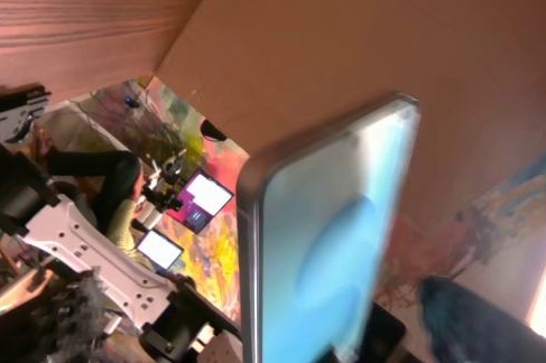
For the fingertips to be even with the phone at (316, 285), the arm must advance 0.021 meters.
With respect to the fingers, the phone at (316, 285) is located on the right.
